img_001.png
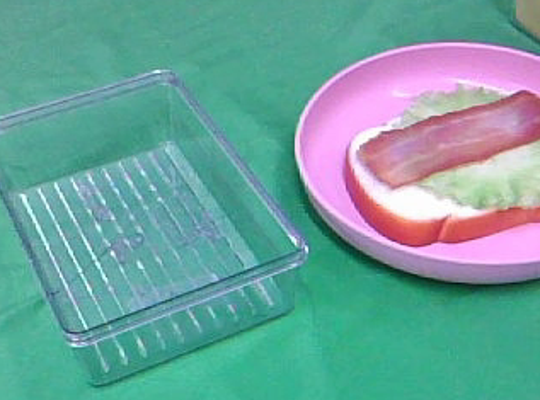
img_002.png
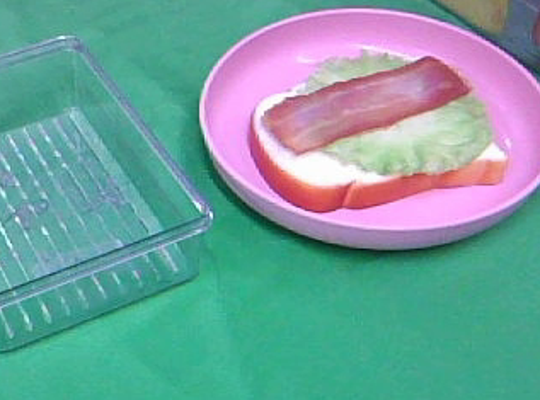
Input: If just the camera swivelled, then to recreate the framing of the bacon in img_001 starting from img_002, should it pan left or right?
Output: Left
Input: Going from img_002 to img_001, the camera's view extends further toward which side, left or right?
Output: Left
